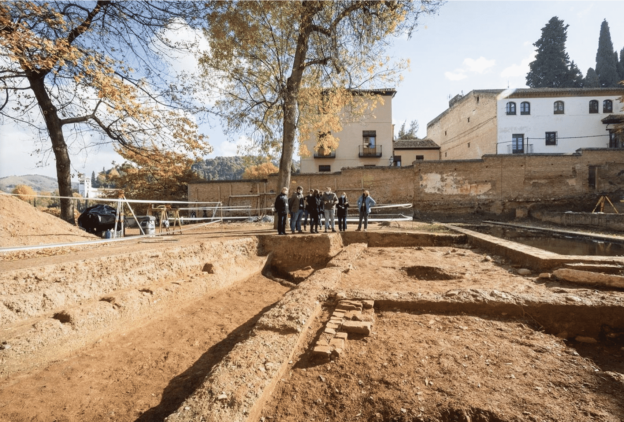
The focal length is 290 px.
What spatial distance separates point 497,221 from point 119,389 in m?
19.9

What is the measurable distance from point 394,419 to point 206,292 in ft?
15.1

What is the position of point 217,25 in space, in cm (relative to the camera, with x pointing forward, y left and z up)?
(984, 318, 623)

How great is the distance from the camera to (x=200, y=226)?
1337cm

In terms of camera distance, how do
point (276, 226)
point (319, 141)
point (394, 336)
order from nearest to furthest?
point (394, 336)
point (276, 226)
point (319, 141)

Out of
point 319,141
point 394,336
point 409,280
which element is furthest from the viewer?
point 319,141

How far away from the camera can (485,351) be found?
2797mm

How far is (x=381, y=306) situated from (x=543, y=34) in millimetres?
51118

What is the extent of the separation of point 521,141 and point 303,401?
3362 cm

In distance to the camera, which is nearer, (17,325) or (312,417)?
(312,417)

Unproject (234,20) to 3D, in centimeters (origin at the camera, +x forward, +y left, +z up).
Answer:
(976, 259, 633)

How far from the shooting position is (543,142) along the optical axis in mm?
28609

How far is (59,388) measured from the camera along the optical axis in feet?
9.47

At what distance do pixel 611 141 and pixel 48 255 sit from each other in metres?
41.6

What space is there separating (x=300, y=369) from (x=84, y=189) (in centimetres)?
1749

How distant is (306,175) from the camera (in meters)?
20.1

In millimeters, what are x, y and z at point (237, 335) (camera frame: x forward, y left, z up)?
(3986, 1009, -1691)

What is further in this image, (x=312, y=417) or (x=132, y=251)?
(x=132, y=251)

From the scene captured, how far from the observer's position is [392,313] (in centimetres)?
377

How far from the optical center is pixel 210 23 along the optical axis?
32.2 ft

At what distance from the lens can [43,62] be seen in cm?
566

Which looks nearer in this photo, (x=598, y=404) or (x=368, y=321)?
(x=598, y=404)

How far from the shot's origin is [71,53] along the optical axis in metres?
5.90
